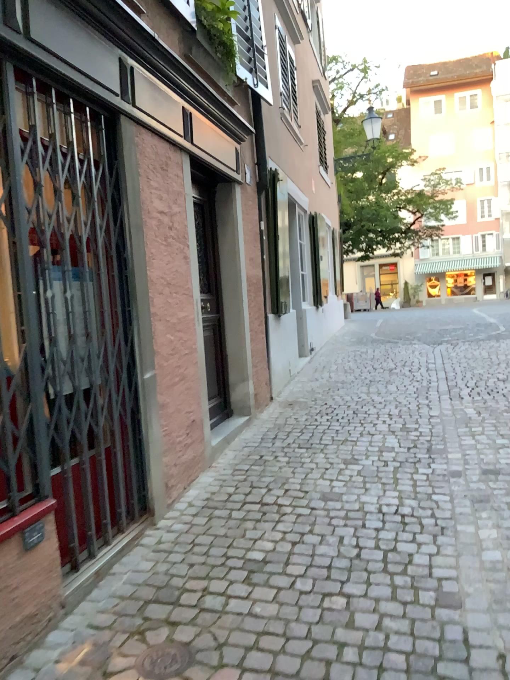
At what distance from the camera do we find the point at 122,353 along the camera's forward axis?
2918mm

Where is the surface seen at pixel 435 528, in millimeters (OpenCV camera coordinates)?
(878, 947, 2744)

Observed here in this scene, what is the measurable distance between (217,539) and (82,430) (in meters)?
0.86

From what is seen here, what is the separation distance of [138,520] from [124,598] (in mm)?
619

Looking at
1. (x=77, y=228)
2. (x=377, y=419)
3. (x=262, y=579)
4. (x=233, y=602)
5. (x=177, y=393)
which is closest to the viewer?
(x=233, y=602)

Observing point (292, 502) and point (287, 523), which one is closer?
point (287, 523)

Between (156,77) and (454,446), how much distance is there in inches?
118

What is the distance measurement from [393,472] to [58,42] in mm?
2888

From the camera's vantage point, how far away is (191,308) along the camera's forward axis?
3.76 meters

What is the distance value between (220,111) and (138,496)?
2.98 meters

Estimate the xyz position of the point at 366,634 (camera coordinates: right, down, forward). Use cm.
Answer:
(40, 107, 201)

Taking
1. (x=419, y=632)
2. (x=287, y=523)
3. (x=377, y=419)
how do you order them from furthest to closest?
(x=377, y=419) → (x=287, y=523) → (x=419, y=632)

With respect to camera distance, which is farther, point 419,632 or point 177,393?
point 177,393

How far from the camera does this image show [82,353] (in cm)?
259

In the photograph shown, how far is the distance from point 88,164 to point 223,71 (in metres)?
2.29

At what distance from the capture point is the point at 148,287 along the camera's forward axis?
10.1 feet

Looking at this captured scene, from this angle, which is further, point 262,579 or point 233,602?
point 262,579

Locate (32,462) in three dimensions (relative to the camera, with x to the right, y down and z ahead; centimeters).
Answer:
(-85, 50, 219)

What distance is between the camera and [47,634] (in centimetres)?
208

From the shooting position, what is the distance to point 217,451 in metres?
4.09

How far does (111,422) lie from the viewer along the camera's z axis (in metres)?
2.77

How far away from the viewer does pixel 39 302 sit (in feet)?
7.54

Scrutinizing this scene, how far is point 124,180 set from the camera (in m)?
2.97
